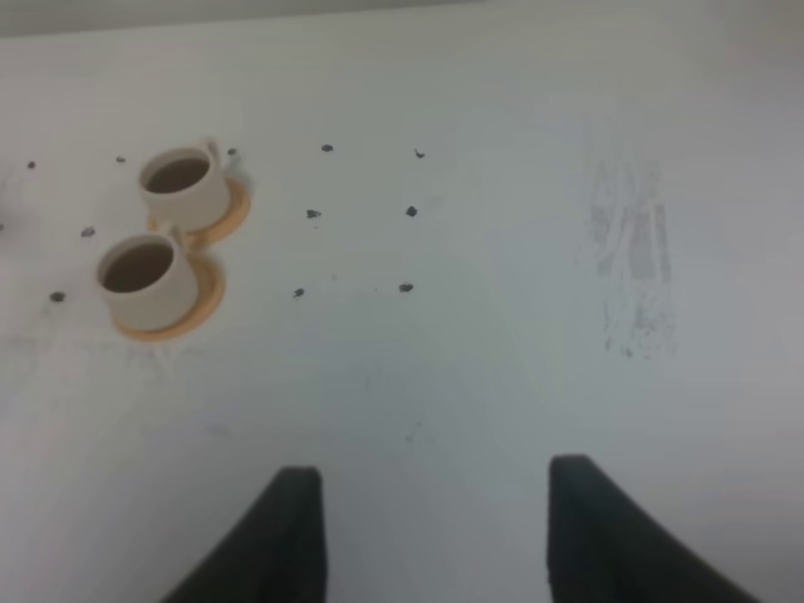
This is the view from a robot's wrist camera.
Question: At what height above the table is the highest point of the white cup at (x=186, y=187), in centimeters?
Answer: 4.6 cm.

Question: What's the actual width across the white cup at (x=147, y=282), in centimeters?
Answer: 5.4 cm.

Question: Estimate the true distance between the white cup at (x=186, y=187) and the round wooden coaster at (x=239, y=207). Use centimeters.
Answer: 3.9 cm.

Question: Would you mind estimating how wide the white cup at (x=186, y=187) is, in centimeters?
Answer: 5.7 cm.

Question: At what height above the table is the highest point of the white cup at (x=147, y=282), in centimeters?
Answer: 4.7 cm.

